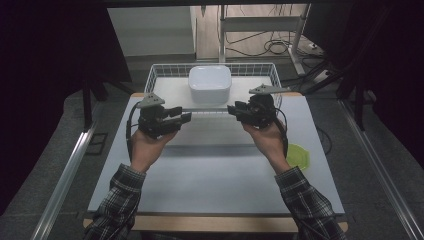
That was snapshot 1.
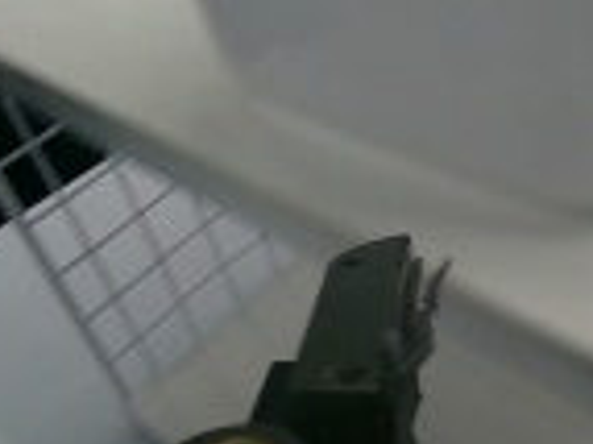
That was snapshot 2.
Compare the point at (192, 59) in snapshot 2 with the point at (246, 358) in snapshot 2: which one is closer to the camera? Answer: point at (192, 59) in snapshot 2
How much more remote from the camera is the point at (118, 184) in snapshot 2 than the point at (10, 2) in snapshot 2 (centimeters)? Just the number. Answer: 27.7
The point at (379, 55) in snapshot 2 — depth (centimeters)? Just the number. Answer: 15.7
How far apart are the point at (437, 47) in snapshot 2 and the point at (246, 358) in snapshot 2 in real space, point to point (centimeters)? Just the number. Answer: 27.9
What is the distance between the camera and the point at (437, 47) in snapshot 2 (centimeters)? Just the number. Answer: 14.5
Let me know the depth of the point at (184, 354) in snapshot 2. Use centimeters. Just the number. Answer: 41.9
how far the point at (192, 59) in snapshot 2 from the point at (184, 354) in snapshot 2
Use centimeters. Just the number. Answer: 21.9
